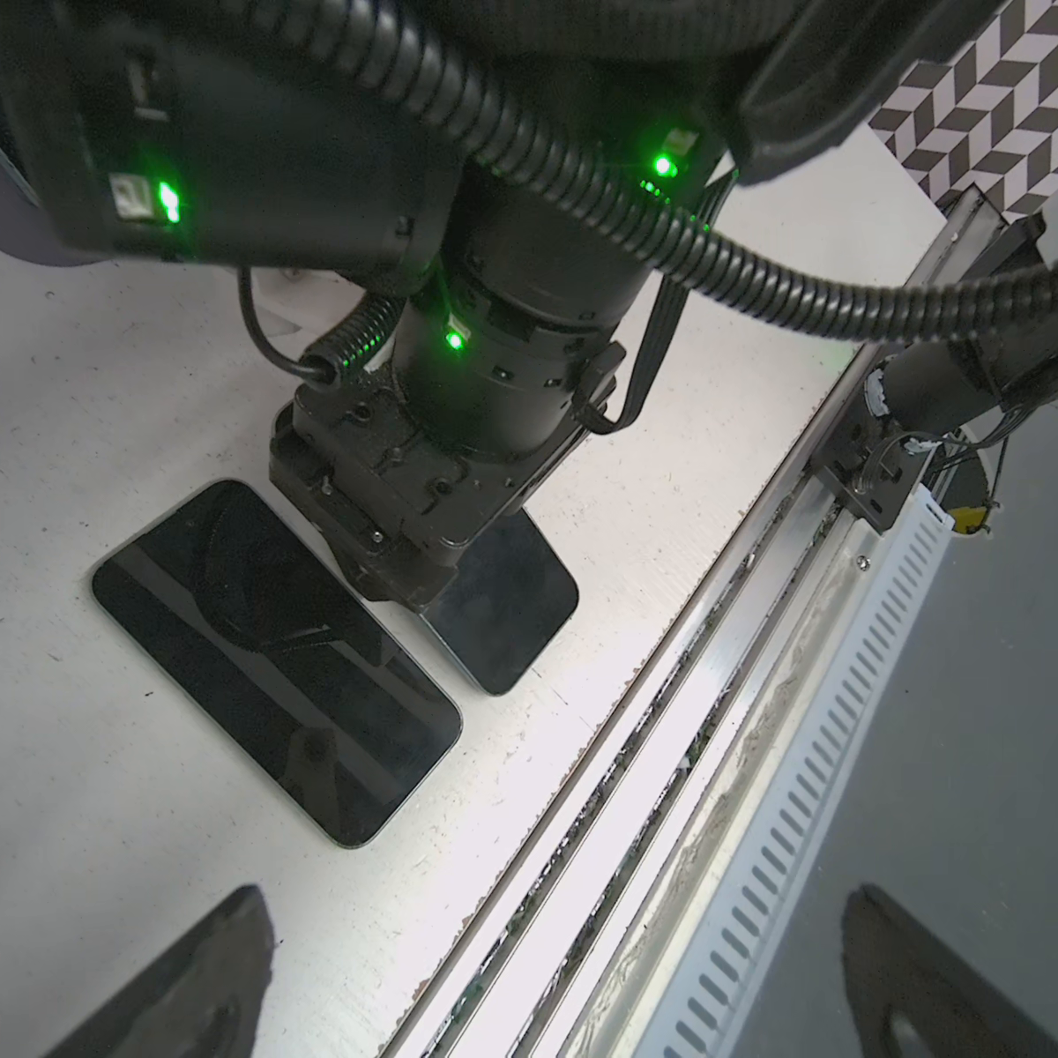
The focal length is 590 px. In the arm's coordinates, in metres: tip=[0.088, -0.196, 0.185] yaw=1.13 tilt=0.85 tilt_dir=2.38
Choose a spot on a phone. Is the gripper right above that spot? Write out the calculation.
Phone: at (219, 589)
Where the gripper would land: (395, 839)
Gap right in the image ≈ -0.080 m
Gap up in the image ≈ 0.093 m
Image right, in the arm's axes = (cos(yaw), sin(yaw)) = (cos(1.13), sin(1.13)) = (0.427, 0.904)
Image up, in the arm's axes = (-sin(yaw), cos(yaw)) = (-0.904, 0.427)
Move = gap right * image right + gap up * image up = -0.080 * (0.427, 0.904) + 0.093 * (-0.904, 0.427) = (-0.118, -0.033) m
Goal = tip + move = (0.088, -0.196) + (-0.118, -0.033) = (-0.030, -0.229) m
Length of the move = sqrt((-0.118)^2 + (-0.033)^2) = 0.123 m
Lined up (within 0.02 m)? 0.123 >= 0.02, so no
